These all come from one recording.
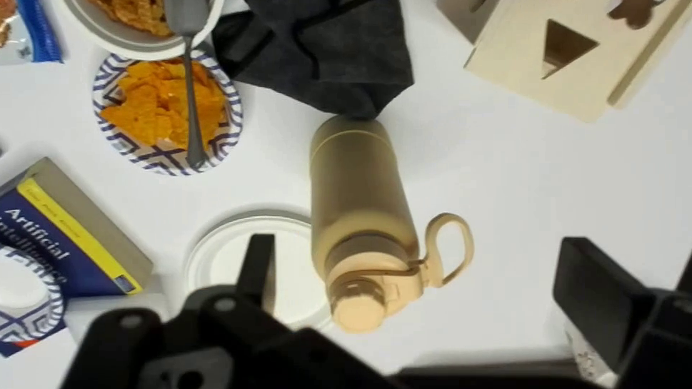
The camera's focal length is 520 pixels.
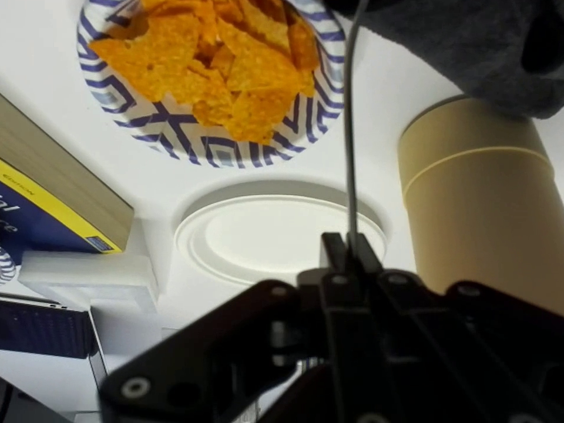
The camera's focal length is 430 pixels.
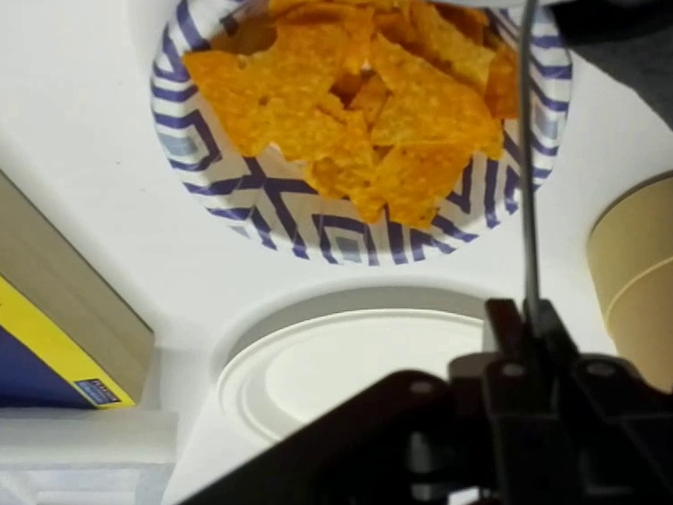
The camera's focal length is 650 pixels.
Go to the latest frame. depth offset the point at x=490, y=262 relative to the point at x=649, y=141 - 0.06 m
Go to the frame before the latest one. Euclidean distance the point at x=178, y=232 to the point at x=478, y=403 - 0.38 m
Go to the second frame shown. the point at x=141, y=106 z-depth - 0.27 m
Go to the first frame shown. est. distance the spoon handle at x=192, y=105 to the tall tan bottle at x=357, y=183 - 0.16 m
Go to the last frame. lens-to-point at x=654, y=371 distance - 0.26 m
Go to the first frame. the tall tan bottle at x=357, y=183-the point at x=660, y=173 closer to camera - The tall tan bottle at x=357, y=183
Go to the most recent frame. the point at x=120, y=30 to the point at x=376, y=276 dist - 0.18 m
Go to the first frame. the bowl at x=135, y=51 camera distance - 0.47 m
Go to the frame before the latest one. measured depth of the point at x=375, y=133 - 0.32 m
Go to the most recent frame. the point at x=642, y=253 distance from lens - 0.29 m
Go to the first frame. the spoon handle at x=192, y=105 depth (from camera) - 0.46 m
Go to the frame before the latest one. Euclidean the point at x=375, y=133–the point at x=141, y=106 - 0.17 m
